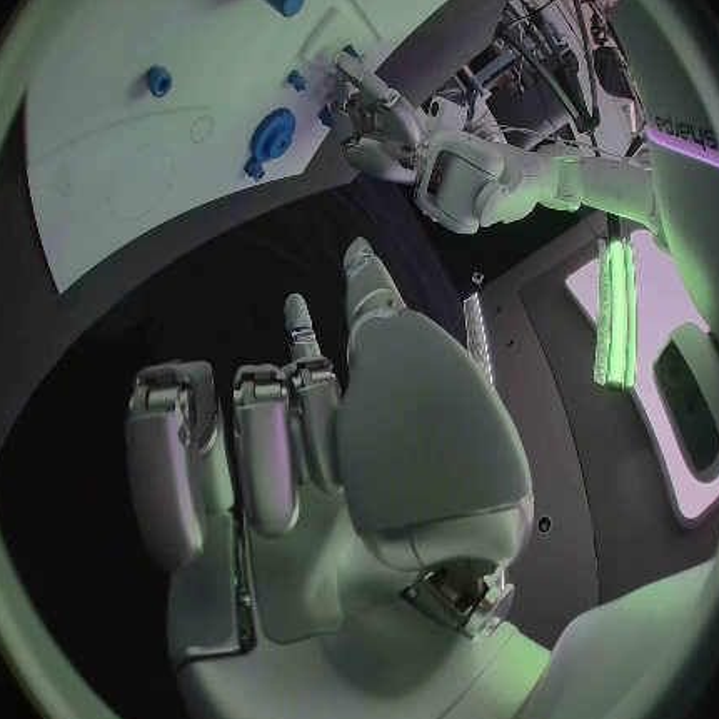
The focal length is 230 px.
**20 centimetres — is pixel (296, 187) closer than that to the camera?
A: Yes B: No**
B: No

**Pixel (512, 234) is how far from the camera?
A: 102.4 centimetres B: 207.0 centimetres**
B: 207.0 centimetres

**Judging from the image, how far is pixel (512, 234) from pixel (537, 442)?
A: 274.5 centimetres B: 195.9 centimetres**
B: 195.9 centimetres

**is the camera less than 200 centimetres away from pixel (537, 442)
A: No B: Yes**
B: Yes

**Can you tell me whether pixel (326, 99) or pixel (261, 140) is closer to the camera?
A: pixel (261, 140) B: pixel (326, 99)**
A: pixel (261, 140)

**Distance between pixel (296, 187) and pixel (326, 99) please
A: 4.6 centimetres B: 21.6 centimetres C: 46.5 centimetres D: 10.0 centimetres**
B: 21.6 centimetres

**how far away is pixel (334, 164) from the camera in this shot
A: 46.2 centimetres B: 31.5 centimetres C: 67.7 centimetres D: 99.1 centimetres**
A: 46.2 centimetres

